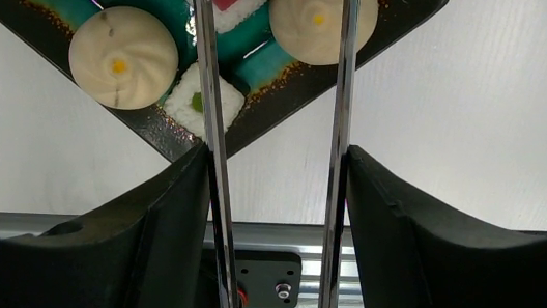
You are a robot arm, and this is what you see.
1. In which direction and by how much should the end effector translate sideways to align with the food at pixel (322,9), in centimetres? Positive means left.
-2.0
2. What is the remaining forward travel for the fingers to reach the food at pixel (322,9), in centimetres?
8.3
